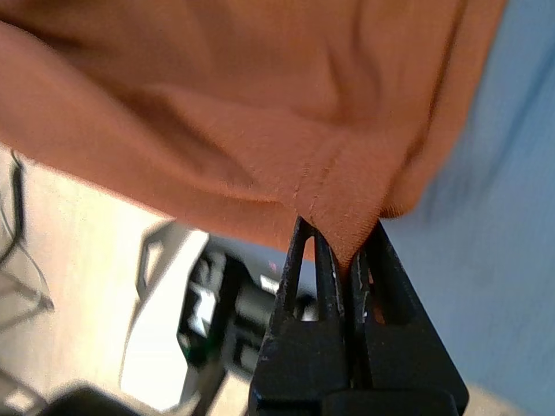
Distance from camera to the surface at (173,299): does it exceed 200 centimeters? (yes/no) No.
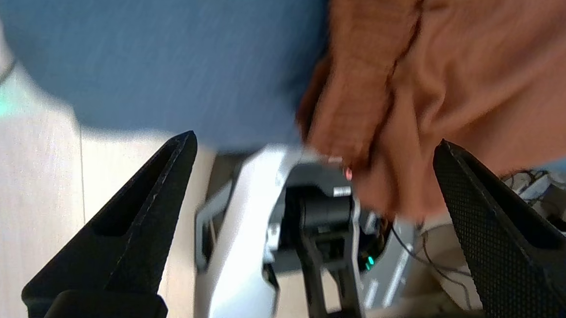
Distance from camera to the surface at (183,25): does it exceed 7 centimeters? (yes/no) Yes.
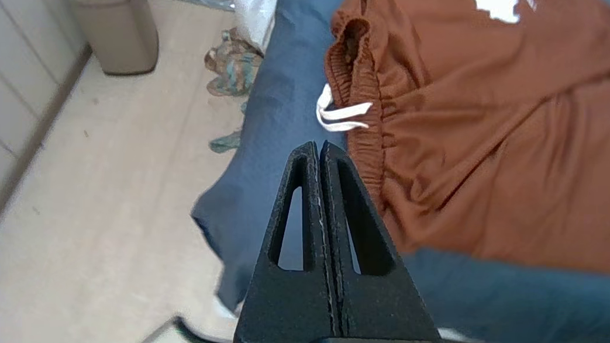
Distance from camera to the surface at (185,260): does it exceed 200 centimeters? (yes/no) No.
